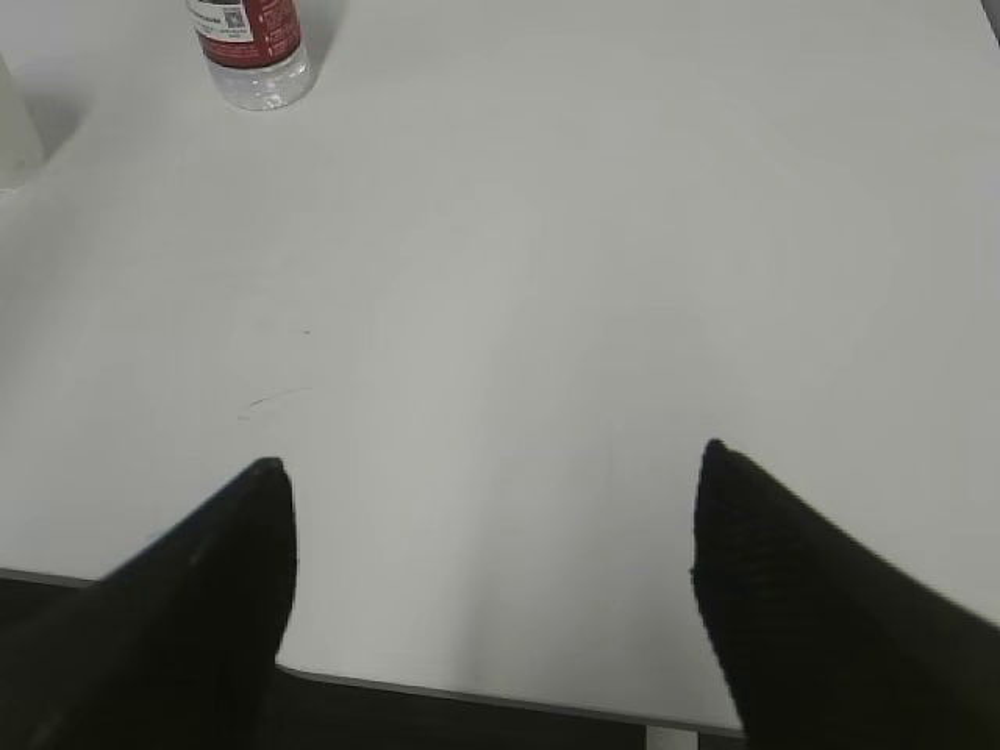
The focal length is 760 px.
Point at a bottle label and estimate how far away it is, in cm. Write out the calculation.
Location: (252, 32)
Edge pixels: (199, 34), (300, 34)
Apparent size = 300 − 199 = 101 px
True size ≈ 6.0 cm
Distance from the camera = focal length × true size ÷ apparent size = 760 × 6.0 ÷ 101 = 45.1 cm
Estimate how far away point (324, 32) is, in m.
0.557
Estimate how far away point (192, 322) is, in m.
0.414
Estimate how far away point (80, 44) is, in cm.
54.5
